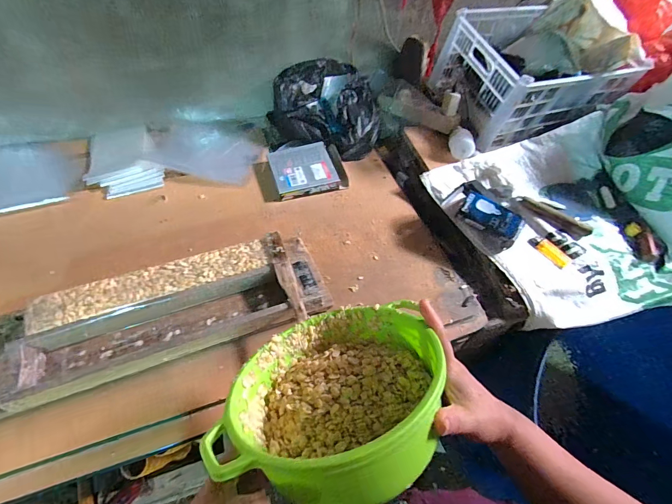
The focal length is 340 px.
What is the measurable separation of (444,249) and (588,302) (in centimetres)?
28.8

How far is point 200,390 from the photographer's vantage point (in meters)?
0.511

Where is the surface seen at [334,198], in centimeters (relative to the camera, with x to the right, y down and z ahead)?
(-0.5, -12.2, 76.6)

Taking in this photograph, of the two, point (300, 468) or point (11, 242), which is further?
point (11, 242)

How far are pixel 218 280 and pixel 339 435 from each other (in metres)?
0.319

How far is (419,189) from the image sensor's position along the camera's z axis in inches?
30.86

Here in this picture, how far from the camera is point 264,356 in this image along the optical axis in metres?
0.393

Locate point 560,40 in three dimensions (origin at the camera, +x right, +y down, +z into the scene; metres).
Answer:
(0.551, -0.519, 0.823)

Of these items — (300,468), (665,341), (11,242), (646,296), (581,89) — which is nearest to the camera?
(300,468)

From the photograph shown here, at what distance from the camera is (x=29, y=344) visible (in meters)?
0.468

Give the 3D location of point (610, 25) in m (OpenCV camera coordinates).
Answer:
(0.611, -0.506, 0.747)

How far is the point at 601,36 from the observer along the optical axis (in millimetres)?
773

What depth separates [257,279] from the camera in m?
0.565

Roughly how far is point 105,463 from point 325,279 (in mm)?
412

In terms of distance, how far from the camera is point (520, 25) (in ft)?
2.914

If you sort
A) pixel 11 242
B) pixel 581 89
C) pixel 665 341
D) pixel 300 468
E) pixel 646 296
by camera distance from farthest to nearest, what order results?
pixel 665 341
pixel 581 89
pixel 646 296
pixel 11 242
pixel 300 468

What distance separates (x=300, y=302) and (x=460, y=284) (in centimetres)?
31.4

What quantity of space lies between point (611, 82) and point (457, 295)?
69.4cm

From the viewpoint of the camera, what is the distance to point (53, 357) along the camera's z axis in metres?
0.482

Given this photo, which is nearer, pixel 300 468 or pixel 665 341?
pixel 300 468

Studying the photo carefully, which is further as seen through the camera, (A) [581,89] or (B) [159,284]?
(A) [581,89]

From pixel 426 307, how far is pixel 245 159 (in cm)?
63.2

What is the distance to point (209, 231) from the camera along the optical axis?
26.78 inches
